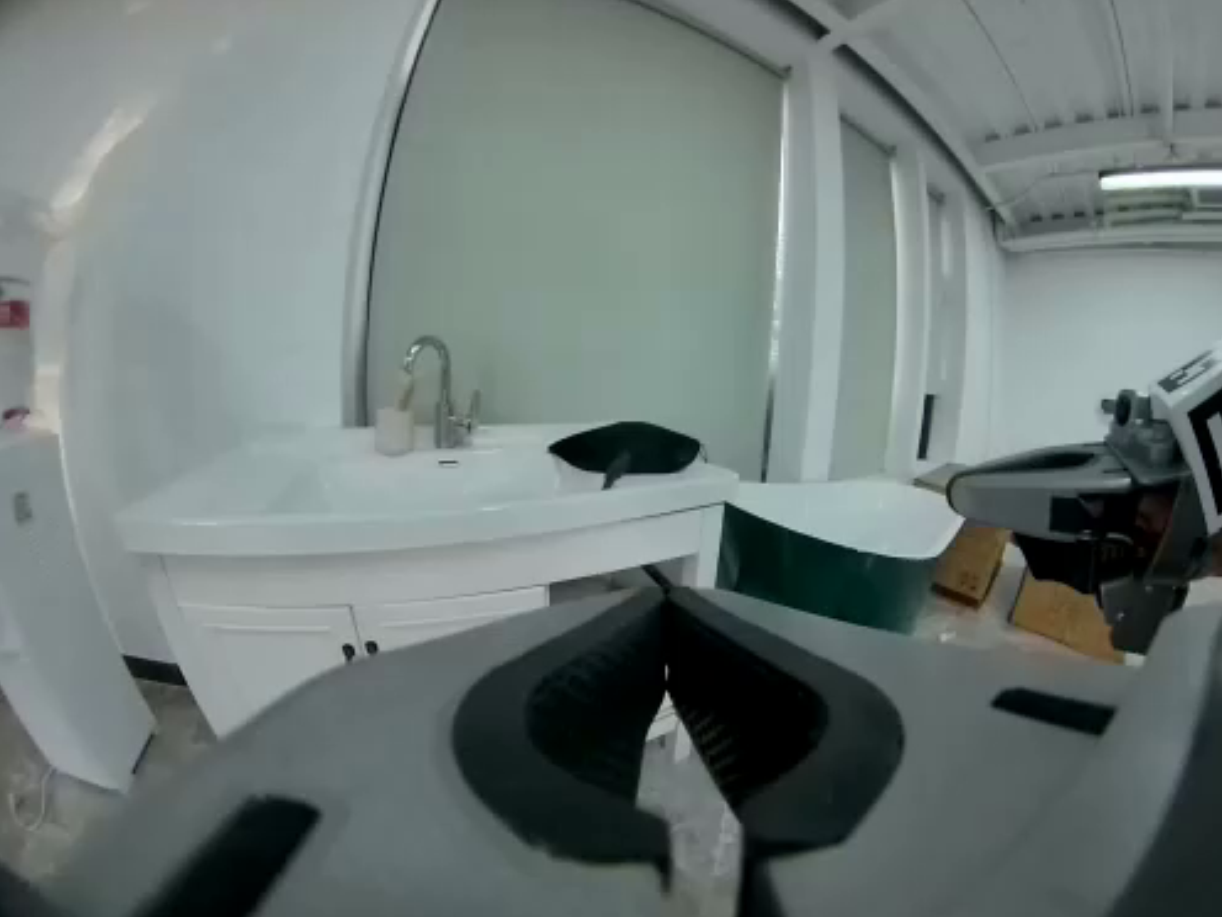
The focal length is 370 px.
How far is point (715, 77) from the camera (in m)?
1.284
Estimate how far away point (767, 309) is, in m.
1.501
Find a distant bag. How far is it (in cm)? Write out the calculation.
Position in the image: (622, 447)
Edges: (568, 464), (691, 438)
Span in the image = sqrt((691 - 568)**2 + (464 - 438)**2) = 126 px
Physical span ~ 28.7 cm
Distance = focal length * physical span / span in the image = 370 * 28.7 / 126 = 84.3 cm
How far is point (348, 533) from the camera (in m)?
0.370
